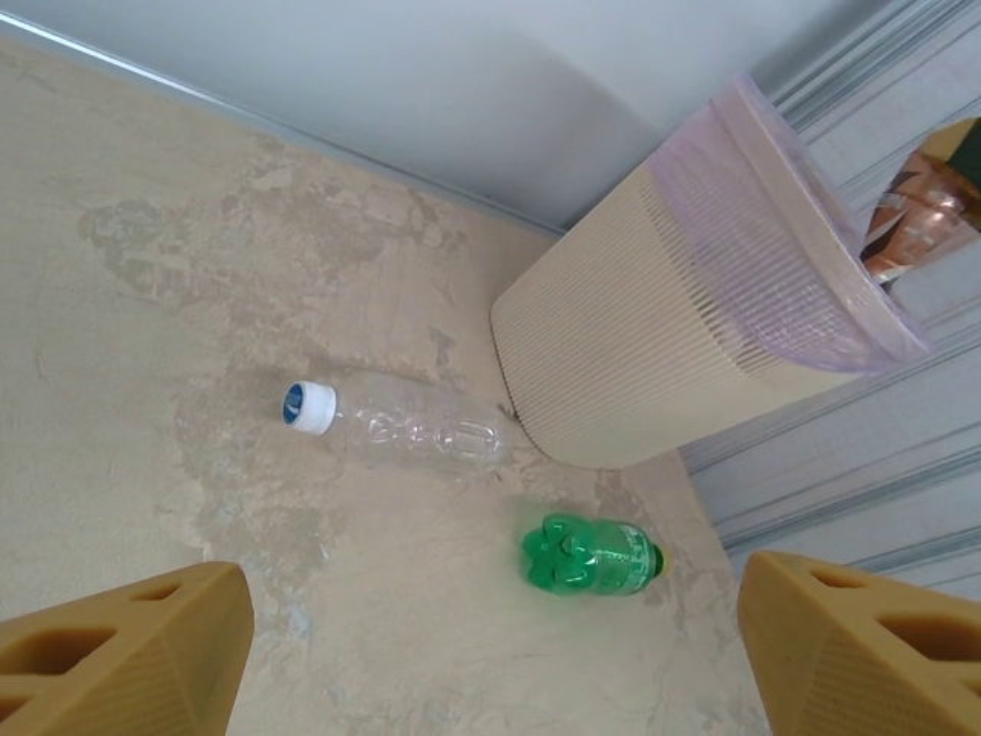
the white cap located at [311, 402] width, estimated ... 3 cm
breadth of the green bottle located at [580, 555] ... 6 cm
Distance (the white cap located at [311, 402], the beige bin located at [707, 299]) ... 28 cm
